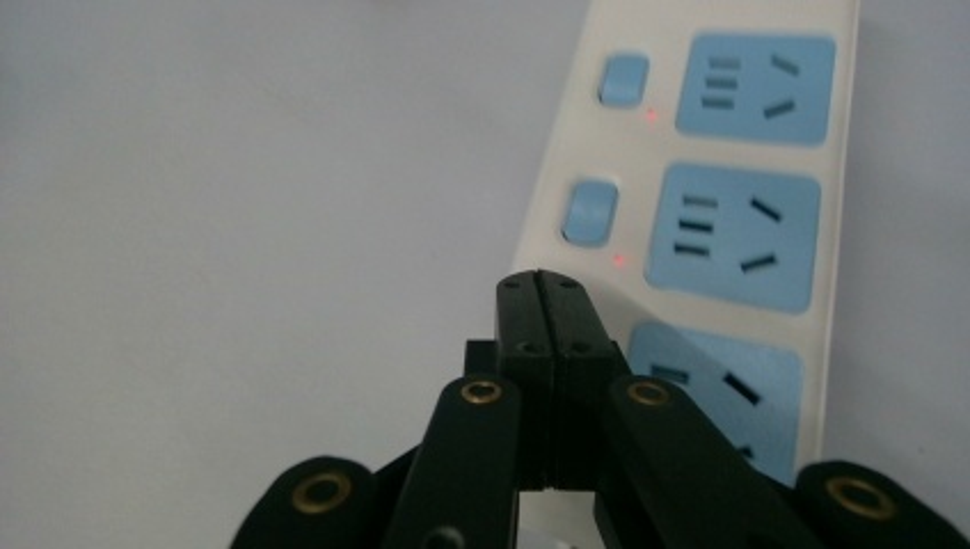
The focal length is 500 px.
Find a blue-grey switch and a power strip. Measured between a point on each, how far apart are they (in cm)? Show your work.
Blue-grey switch: at (586, 223), depth ≈ 12.2 cm
Power strip: at (685, 211), depth ≈ 11.7 cm
Offset in the image plane ≈ 2.2 cm
Depth offset = 12.2 − 11.7 = 0.5 cm
Straight-line distance = √(offset in the image plane² + depth offset²) = √(2.2² + 0.5²) = 2.3 cm
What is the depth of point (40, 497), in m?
0.167
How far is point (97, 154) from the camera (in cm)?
22.4
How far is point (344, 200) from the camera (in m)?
0.179
